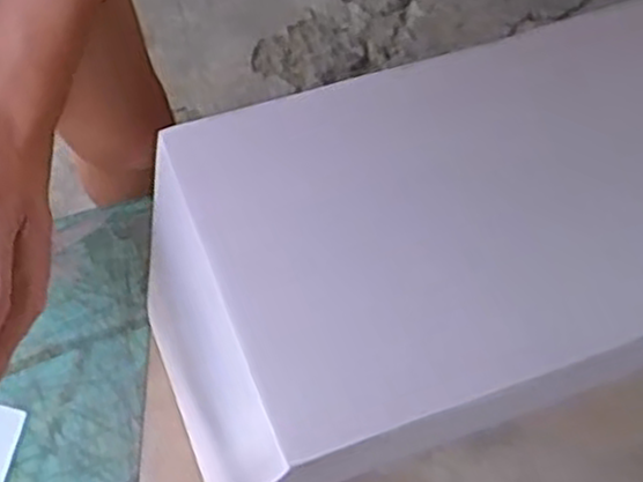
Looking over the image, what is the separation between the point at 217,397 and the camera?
1.154ft

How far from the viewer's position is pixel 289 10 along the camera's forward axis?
4.717ft

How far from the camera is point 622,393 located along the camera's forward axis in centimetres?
53.7

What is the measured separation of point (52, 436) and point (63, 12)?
24.2 centimetres

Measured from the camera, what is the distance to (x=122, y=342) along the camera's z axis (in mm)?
487

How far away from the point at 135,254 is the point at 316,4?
3.376 ft

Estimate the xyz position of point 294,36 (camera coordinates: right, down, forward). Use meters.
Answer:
(-0.045, -0.334, 1.414)

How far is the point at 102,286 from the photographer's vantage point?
1.637 ft

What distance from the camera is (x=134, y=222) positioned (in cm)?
51.3

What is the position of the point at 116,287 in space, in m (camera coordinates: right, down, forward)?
(-0.119, 0.027, 0.499)

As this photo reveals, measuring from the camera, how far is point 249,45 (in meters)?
1.401

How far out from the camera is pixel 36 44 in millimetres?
323

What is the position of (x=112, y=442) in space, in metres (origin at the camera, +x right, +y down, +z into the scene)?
(-0.112, 0.108, 0.468)

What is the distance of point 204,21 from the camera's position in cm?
140.6
